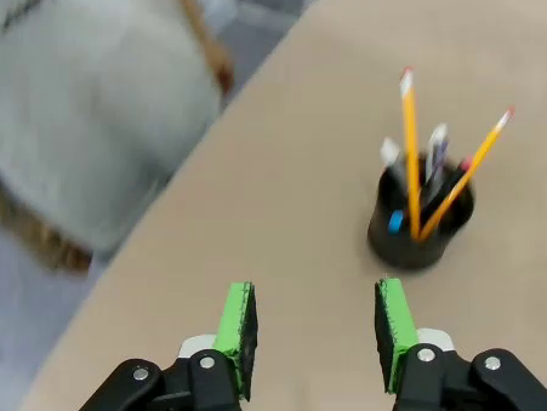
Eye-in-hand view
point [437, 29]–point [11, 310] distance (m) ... 1.489
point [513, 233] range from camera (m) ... 0.413
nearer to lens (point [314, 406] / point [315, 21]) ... point [314, 406]
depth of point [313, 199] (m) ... 0.455
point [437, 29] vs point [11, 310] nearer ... point [437, 29]
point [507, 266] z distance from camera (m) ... 0.398
